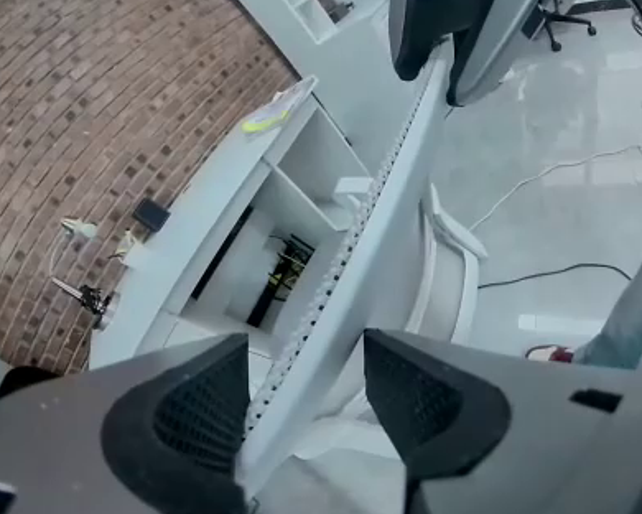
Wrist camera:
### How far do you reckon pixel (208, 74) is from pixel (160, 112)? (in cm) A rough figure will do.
34

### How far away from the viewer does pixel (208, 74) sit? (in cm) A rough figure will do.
97

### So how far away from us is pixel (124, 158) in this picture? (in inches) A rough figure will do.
32

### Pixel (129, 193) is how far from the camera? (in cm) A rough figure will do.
86

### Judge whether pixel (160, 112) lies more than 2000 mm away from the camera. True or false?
false

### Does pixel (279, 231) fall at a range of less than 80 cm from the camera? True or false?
false

